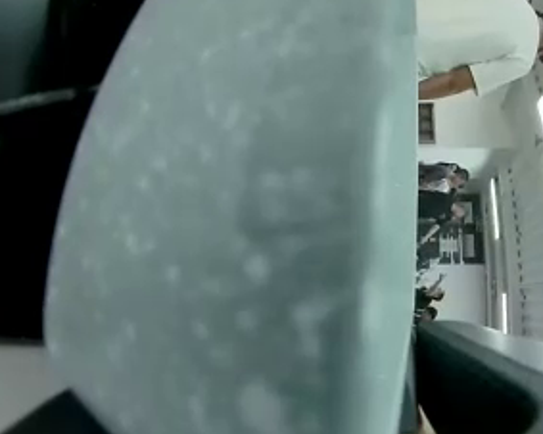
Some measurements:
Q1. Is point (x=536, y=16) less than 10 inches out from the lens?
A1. No

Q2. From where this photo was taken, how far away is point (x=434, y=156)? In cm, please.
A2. 478.4

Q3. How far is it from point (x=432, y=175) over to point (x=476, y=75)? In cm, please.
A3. 288.3

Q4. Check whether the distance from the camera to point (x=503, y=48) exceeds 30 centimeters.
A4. Yes

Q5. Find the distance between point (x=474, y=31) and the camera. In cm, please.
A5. 66.2

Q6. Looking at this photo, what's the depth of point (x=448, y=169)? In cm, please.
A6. 316.1

